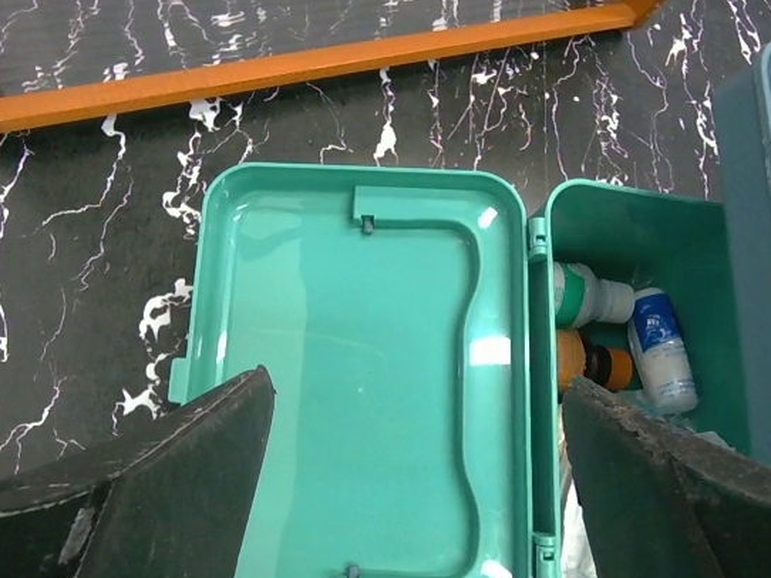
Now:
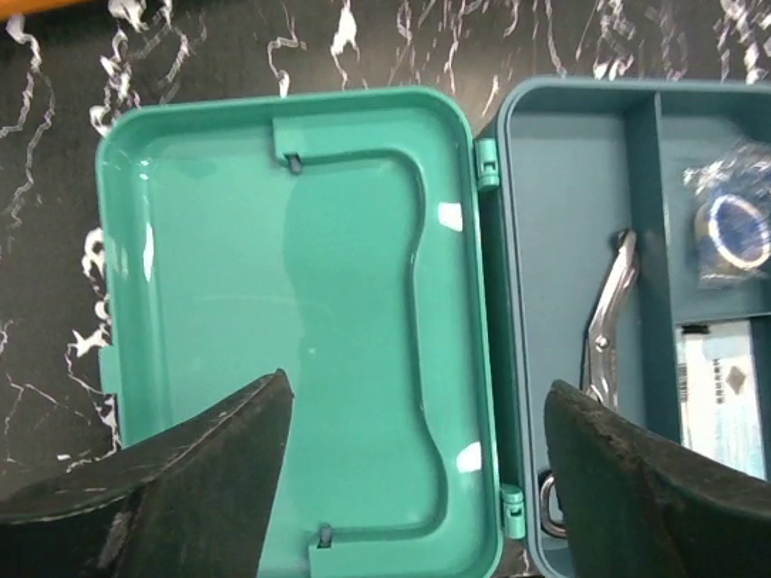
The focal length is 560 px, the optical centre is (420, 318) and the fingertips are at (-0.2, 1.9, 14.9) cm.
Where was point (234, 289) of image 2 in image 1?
[296, 332]
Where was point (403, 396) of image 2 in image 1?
[443, 442]
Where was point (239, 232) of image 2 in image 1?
[310, 282]
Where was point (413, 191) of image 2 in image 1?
[468, 259]
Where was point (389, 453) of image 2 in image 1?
[423, 497]
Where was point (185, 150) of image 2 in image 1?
[276, 202]
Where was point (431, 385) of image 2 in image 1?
[472, 435]
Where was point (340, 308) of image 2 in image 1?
[393, 355]
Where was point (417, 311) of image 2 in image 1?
[465, 363]
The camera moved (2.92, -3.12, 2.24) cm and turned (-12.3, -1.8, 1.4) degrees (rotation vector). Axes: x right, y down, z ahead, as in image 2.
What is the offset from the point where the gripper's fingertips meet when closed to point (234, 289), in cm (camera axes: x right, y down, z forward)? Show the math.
Same point in image 1: (296, 332)
Lens distortion: small
Without the rotation = (296, 332) rotated by (12.3, 1.8, -1.4) degrees = (311, 214)
Disparity in x = 311 - 234 = 77 px
Pixels from centre = 311 - 420 = -109 px
Depth = (focal length * move right - pixels from centre * move ahead) / disparity = (560 * 2.92 - (-109) * 2.24) / 77 = (1635.2 - (-244.16)) / 77 = 1879.36 / 77 = 24.4 cm
Right of the camera = (x - centre x) * depth / focal length = (234 - 420) * 24.4 / 560 = -8.1 cm
Down from the camera = (y - centre y) * depth / focal length = (289 - 318) * 24.4 / 560 = -1.3 cm
Offset = (right, down, depth) - fingertips = (-8.1, -1.3, 24.4) - (-0.2, 1.9, 14.9) = (-7.9, -3.2, 9.5) cm
Between the fingers? no
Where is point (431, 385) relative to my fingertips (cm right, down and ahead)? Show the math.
Same point in image 1: (472, 435)
Lens distortion: small
Without the rotation = (472, 435) rotated by (12.3, 1.8, -1.4) degrees = (490, 312)
Disparity in y = 312 - 385 = -73 px
Pixels from centre = 312 - 318 = -6 px
Depth = (focal length * move down - pixels from centre * move ahead) / disparity = (560 * (-3.12) - (-6) * 2.24) / (-73) = (-1747.2 - (-13.44)) / (-73) = -1733.76 / (-73) = 23.8 cm
Right of the camera = (x - centre x) * depth / focal length = (431 - 420) * 23.8 / 560 = 0.5 cm
Down from the camera = (y - centre y) * depth / focal length = (385 - 318) * 23.8 / 560 = 2.8 cm
Offset = (right, down, depth) - fingertips = (0.5, 2.8, 23.8) - (-0.2, 1.9, 14.9) = (0.7, 0.9, 8.9) cm
Between the fingers? no
